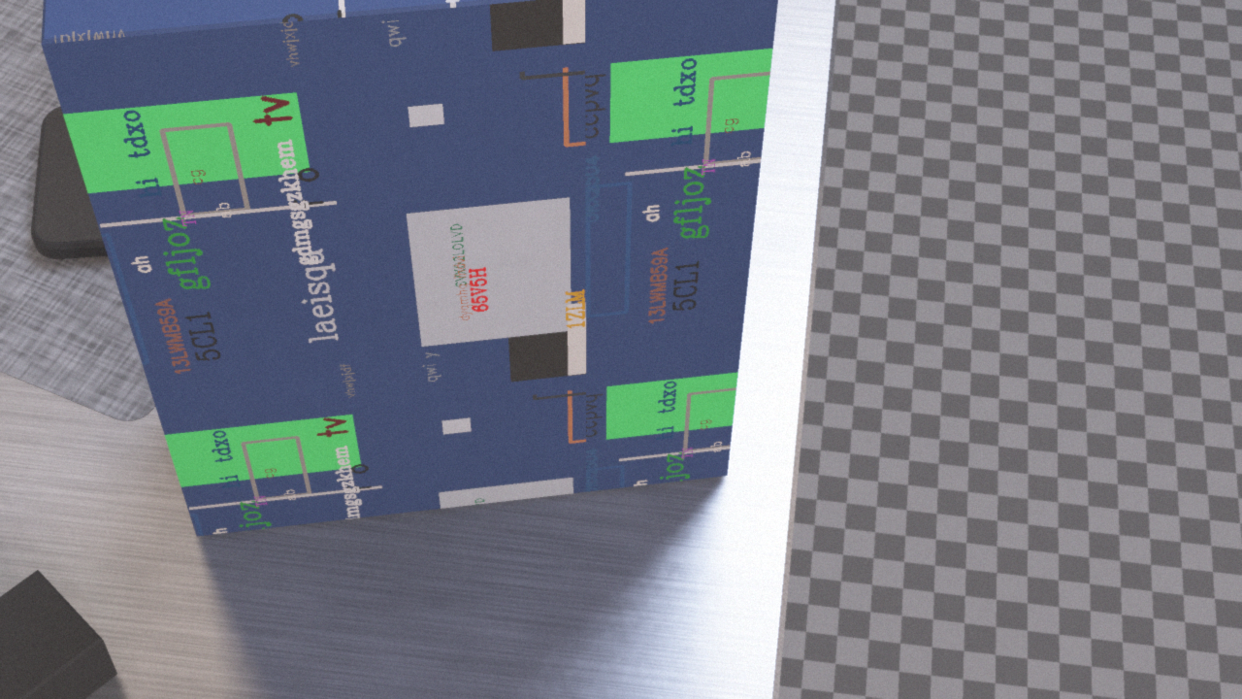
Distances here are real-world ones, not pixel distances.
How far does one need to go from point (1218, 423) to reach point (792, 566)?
13.54 inches

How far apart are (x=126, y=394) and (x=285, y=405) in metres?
0.104

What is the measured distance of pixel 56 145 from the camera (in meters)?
0.683

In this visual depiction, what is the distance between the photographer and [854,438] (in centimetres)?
139.6

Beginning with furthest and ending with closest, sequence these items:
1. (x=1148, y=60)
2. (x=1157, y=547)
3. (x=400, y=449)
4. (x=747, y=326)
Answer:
(x=1148, y=60)
(x=1157, y=547)
(x=747, y=326)
(x=400, y=449)

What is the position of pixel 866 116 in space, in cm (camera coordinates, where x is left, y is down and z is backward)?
(-20.4, -19.4, -159.0)

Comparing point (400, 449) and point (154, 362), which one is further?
point (400, 449)

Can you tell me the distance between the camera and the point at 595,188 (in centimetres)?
49.2

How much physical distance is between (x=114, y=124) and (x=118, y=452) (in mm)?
191

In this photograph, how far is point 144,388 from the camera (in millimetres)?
630

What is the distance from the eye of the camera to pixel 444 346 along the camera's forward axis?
0.536 meters

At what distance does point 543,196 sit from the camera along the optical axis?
19.35 inches

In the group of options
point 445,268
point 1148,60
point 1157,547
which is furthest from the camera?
point 1148,60

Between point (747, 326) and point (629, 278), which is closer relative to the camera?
point (629, 278)

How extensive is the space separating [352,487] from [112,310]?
0.123 meters

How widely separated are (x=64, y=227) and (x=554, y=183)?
0.805 ft

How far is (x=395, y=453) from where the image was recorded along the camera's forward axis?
1.886 feet

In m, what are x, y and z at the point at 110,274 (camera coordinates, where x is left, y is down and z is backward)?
(0.176, -0.026, -0.658)

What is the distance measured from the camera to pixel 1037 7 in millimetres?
1671

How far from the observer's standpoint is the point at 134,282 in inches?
19.51

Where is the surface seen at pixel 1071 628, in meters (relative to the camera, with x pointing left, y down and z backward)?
(-0.308, 0.190, -1.304)

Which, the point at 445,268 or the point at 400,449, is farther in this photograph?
the point at 400,449
